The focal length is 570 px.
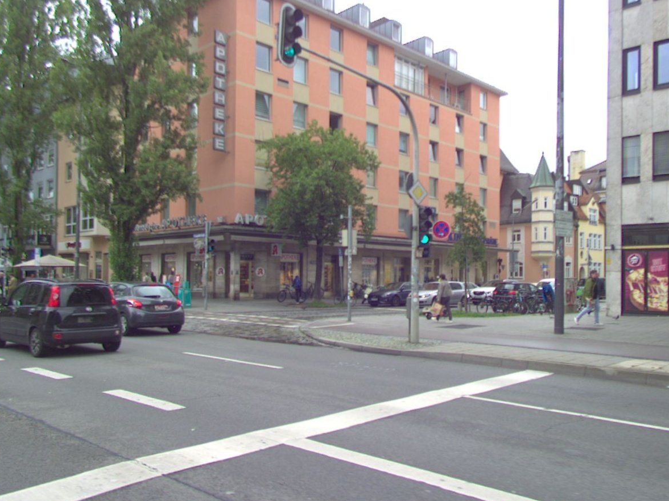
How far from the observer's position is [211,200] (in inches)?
1369

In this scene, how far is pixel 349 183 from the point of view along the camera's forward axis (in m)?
27.3

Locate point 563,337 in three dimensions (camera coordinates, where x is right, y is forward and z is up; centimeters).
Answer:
(588, 1429, -217)

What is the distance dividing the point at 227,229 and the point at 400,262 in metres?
17.8

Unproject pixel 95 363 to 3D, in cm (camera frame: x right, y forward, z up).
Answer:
(-432, 1042, -200)

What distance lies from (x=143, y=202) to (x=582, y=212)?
52667 millimetres

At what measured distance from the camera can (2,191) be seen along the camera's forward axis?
42.6 metres

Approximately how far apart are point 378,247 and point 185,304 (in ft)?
82.2

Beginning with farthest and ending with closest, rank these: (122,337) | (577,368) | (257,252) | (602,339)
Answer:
(257,252), (602,339), (122,337), (577,368)

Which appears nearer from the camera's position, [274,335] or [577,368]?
[577,368]

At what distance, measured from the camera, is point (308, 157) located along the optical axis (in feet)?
91.3

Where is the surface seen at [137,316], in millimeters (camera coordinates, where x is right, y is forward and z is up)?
(-3789, 11085, -1245)

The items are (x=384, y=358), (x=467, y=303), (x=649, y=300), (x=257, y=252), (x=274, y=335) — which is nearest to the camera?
(x=384, y=358)

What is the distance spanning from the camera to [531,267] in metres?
59.5

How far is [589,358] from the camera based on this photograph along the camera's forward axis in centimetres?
1033

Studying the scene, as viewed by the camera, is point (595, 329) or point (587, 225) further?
point (587, 225)

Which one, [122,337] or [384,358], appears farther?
[384,358]

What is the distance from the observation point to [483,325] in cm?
1845

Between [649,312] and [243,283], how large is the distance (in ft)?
85.9

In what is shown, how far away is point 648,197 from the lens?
20711 millimetres

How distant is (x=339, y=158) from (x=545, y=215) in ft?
119

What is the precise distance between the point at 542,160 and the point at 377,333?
49.4 m

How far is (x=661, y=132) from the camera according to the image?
2063cm
